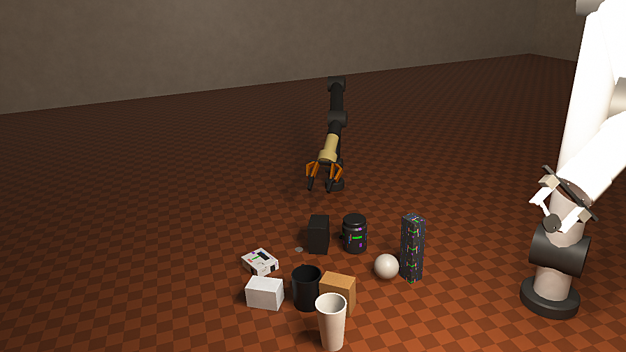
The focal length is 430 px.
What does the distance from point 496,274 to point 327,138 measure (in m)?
0.65

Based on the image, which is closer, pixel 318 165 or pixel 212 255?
pixel 212 255

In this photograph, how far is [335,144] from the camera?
1.41m

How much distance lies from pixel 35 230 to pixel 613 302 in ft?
5.69

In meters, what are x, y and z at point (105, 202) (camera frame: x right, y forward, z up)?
(-0.794, 1.646, -0.103)

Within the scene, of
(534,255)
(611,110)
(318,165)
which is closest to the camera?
(611,110)

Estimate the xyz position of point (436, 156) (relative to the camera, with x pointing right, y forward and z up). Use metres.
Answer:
(0.547, 1.910, 0.088)

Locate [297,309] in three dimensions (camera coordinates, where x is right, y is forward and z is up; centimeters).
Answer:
(-3.7, 105.5, -32.6)

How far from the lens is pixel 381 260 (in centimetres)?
112.3

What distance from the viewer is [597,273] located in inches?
44.39

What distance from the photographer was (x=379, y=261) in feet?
3.69

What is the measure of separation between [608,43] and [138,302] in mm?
1160

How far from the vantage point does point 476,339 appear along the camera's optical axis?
0.94 m

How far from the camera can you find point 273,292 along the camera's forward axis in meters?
1.03

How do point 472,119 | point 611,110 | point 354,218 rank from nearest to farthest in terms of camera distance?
point 611,110 < point 354,218 < point 472,119

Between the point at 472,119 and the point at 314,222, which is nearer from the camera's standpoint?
the point at 314,222

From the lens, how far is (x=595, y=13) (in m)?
0.75

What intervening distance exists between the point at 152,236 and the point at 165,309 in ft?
1.26

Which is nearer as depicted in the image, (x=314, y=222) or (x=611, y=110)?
(x=611, y=110)

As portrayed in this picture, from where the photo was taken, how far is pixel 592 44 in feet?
2.52

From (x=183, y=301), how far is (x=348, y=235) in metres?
0.48

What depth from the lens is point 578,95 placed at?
817 mm

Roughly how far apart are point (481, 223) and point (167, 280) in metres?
0.97
